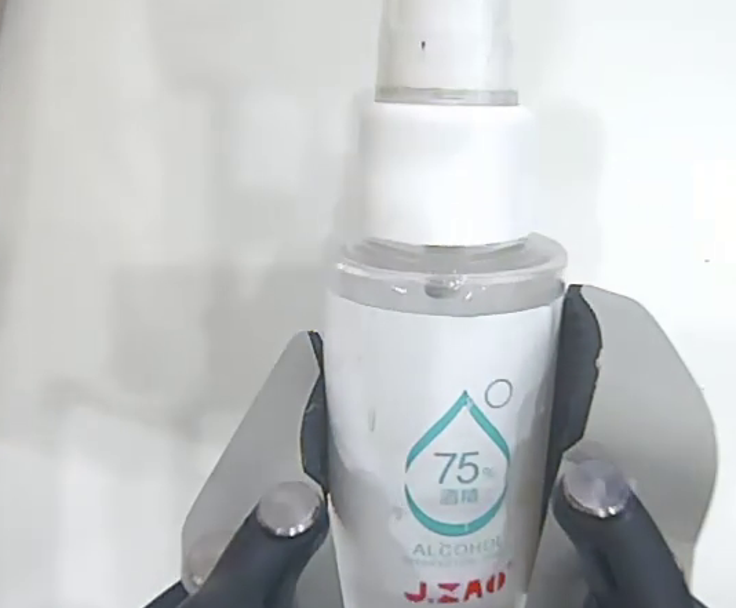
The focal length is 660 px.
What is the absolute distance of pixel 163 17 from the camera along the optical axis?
0.632ft

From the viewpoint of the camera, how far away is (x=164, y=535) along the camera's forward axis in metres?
0.195

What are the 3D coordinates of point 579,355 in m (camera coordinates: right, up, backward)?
(0.033, -0.008, -0.104)

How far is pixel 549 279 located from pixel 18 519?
185 mm

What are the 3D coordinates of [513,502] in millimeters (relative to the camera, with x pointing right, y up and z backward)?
(23, -33, -106)

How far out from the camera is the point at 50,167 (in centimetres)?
20.3

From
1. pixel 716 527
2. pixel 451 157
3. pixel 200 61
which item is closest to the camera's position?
pixel 451 157

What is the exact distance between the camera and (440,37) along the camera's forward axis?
0.308 feet

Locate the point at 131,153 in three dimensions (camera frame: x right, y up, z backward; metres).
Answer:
(-0.067, 0.041, -0.196)

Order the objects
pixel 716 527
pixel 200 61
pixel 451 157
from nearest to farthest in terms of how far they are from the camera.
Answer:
pixel 451 157 → pixel 716 527 → pixel 200 61

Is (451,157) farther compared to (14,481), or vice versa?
(14,481)

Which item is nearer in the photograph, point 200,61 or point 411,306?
point 411,306

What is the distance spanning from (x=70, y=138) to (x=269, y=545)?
0.159 meters

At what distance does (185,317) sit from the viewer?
192 millimetres

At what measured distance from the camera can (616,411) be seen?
92 millimetres

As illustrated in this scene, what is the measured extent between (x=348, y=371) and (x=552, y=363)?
33 mm

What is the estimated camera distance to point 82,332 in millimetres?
201

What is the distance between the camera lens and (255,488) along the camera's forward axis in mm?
94

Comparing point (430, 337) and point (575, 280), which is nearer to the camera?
point (430, 337)

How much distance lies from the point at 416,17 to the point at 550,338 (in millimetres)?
51

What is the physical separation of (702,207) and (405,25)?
0.096m

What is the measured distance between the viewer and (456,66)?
9.4cm
